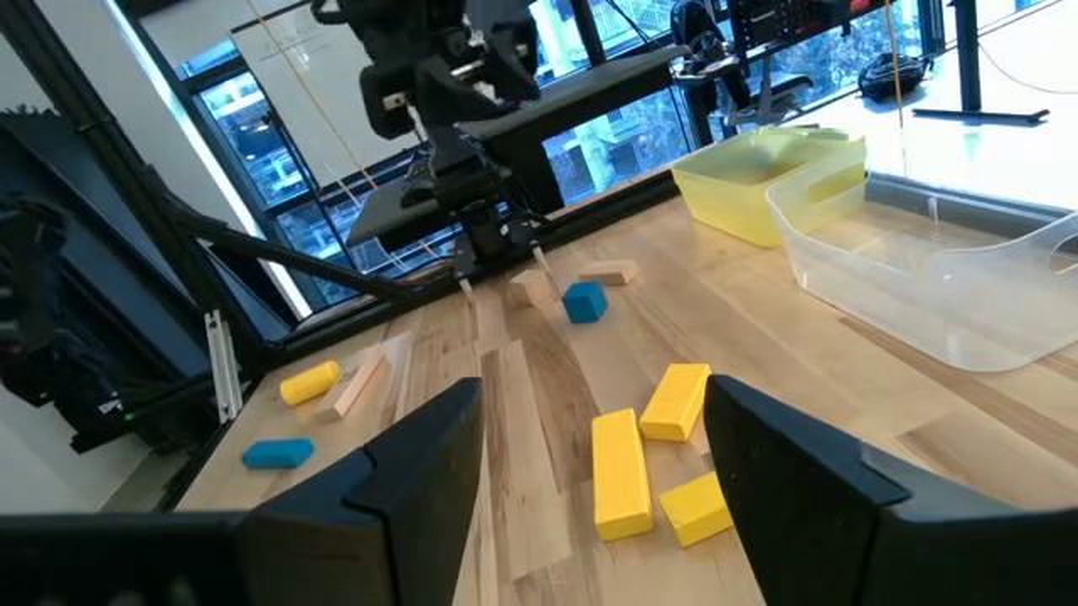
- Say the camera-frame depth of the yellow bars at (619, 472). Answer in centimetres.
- Roughly 31.7 cm
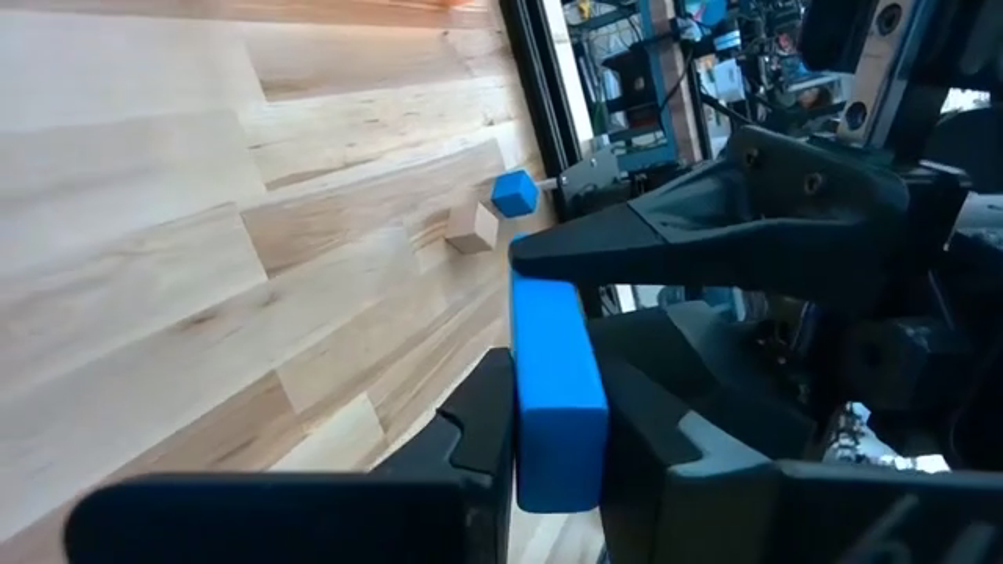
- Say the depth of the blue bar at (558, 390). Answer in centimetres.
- Roughly 8.2 cm
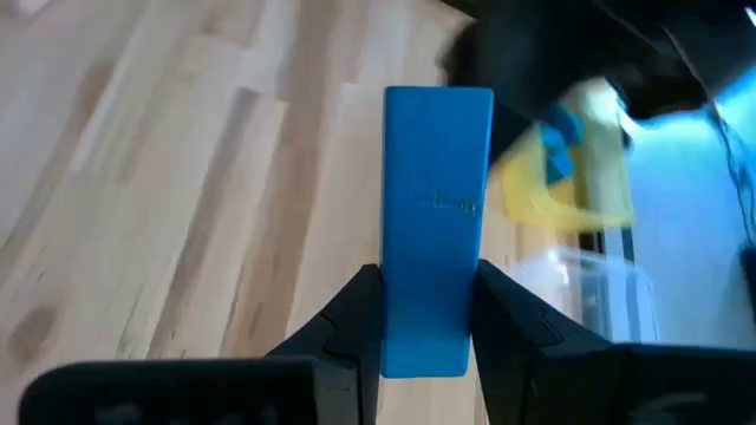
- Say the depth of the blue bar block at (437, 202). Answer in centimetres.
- Roughly 8.9 cm
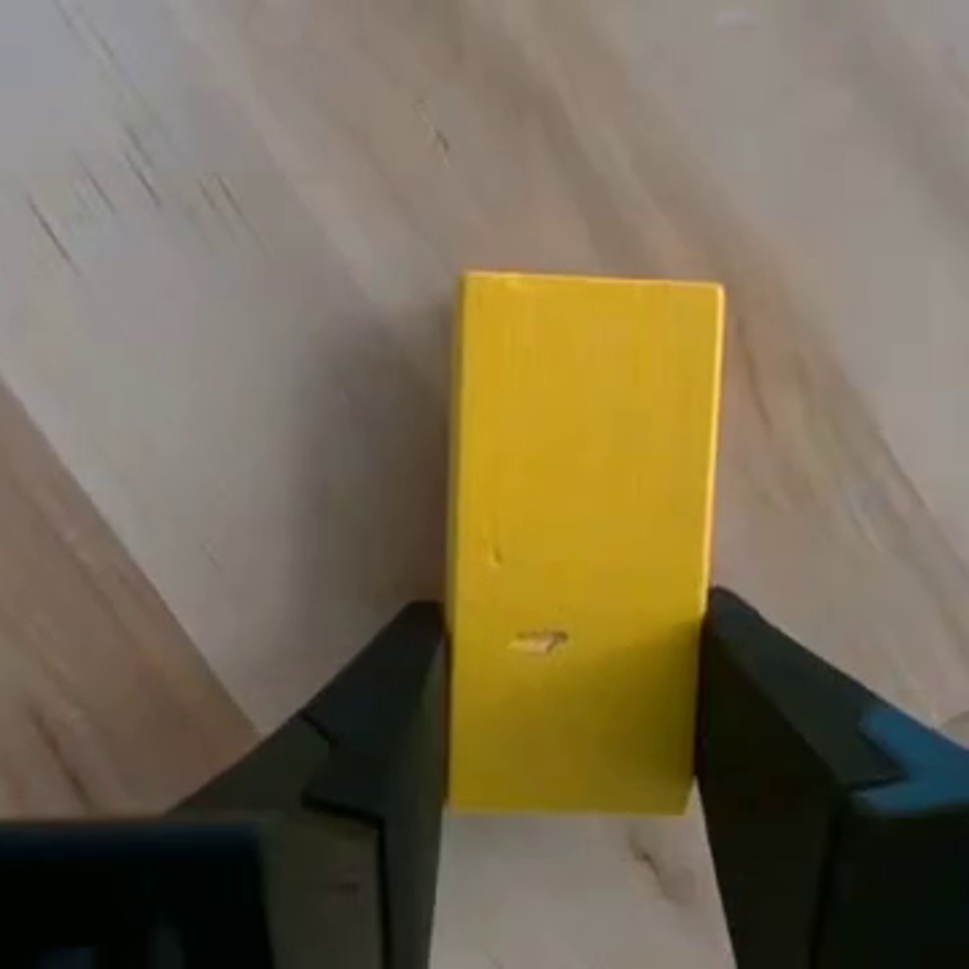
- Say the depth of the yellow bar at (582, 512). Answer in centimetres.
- Roughly 9.2 cm
